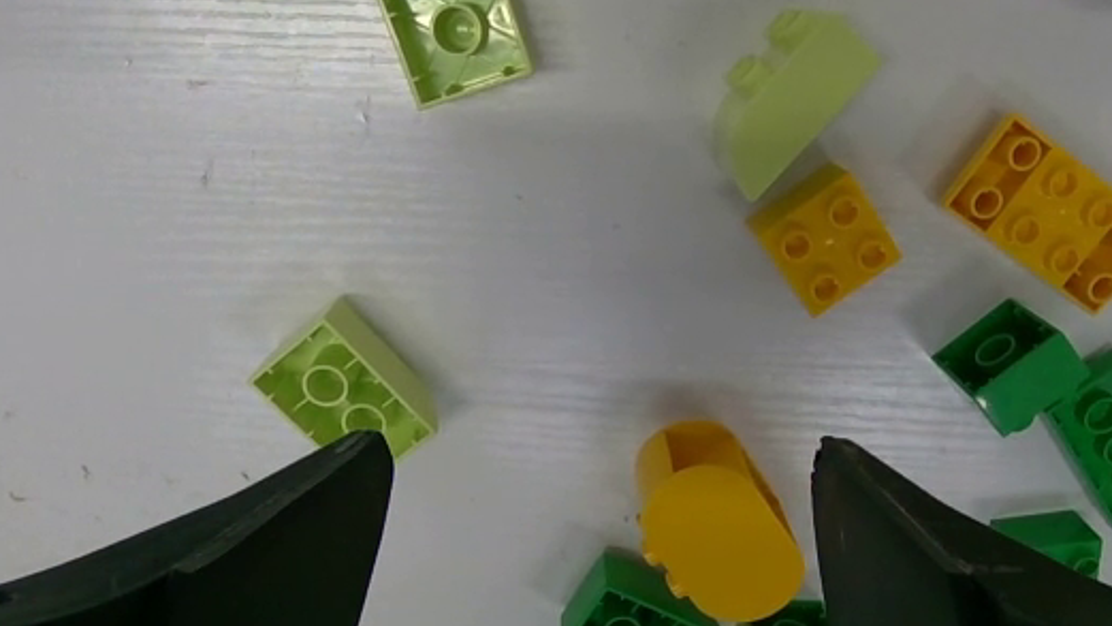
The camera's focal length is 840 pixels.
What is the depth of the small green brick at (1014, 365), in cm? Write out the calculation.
True span ≈ 3.5 cm
Endpoints: (977, 323), (1051, 406)
Span in pixels = √((1051 - 977)² + (406 - 323)²) = 111 px
Depth = focal length × true span / span in pixels = 840 × 3.5 / 111 = 26.5 cm
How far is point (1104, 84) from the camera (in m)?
0.245
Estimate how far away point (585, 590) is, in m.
0.292
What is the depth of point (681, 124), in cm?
24.3
